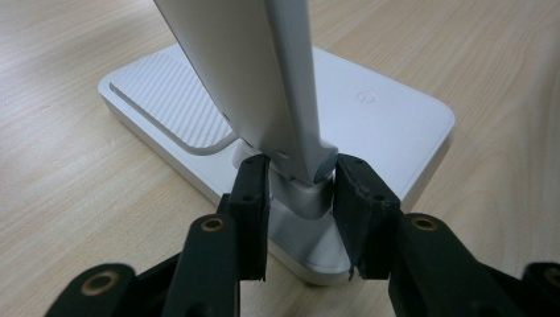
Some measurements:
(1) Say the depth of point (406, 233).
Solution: 6.4 cm
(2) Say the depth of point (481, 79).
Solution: 19.0 cm
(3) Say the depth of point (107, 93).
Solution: 15.7 cm
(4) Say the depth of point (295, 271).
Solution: 10.9 cm
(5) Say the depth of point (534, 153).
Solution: 15.1 cm
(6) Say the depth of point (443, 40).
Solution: 22.2 cm
